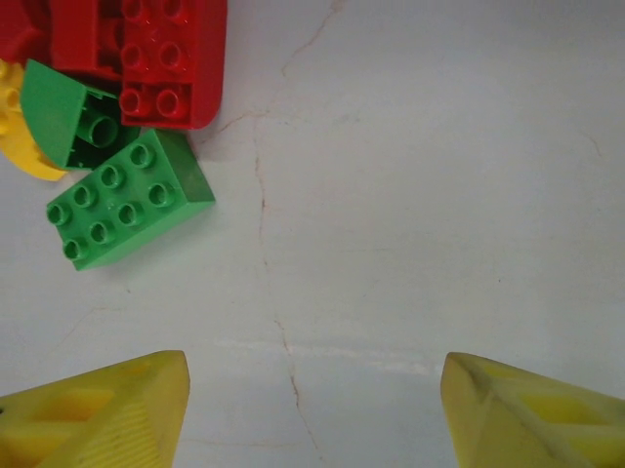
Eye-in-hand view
If the image is cropped to the columns between its left edge and the green lego @ (72, 117)'s center, is the long red lego @ (174, 41)'s center inside the crop?
1: yes
2: no
2
Moving sideways at a steady speed, the long red lego @ (174, 41) would exit the picture quickest by heading which way, right or left?
1: right
2: left
2
If you kept only the pixel columns with index below width / 2, would the small green studded plastic brick @ (150, 187) still be visible?
1: no
2: yes
2
In a NumPy image array indexed as img[row, col] with row 0 at the top, is the row index of the long red lego @ (174, 41) larger than that of the green lego @ (72, 117)?
1: no
2: yes
1
In top-left-origin pixel coordinates, would checking whether the y of the long red lego @ (174, 41) is below the y of the small green studded plastic brick @ (150, 187) numerically return true?
1: no
2: yes
2
To bring the small green studded plastic brick @ (150, 187) within the gripper's grasp, should the gripper travel toward the camera image's right side?
1: yes
2: no
2
